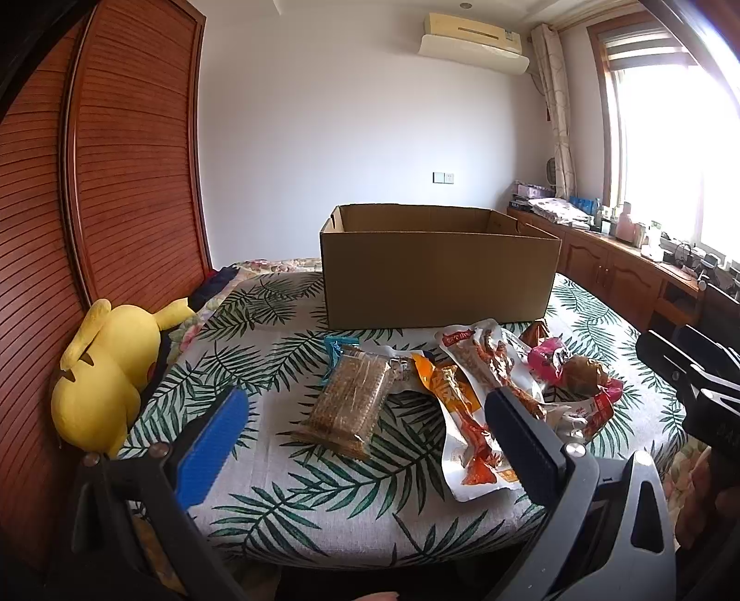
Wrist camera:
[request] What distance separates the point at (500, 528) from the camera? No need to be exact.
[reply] 0.12 m.
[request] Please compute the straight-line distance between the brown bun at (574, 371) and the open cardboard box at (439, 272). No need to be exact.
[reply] 0.18 m.
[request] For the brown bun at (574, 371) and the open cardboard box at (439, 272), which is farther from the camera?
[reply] The open cardboard box.
